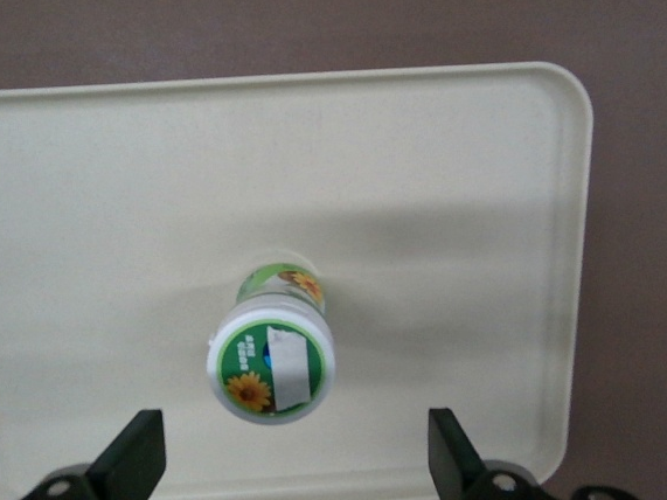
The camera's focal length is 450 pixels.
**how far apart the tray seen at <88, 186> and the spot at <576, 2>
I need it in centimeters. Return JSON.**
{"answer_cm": 28.5}

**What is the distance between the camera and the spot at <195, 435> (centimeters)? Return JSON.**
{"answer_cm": 28.4}

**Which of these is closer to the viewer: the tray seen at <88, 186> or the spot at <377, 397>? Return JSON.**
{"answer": "tray seen at <88, 186>"}

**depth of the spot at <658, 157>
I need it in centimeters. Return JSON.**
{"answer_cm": 26.6}

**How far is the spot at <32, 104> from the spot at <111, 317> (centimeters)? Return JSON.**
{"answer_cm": 12.4}

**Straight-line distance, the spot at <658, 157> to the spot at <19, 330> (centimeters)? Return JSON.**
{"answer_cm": 39.2}

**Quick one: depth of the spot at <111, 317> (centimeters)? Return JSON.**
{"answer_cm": 26.4}

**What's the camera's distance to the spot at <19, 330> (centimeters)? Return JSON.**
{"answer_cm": 26.2}

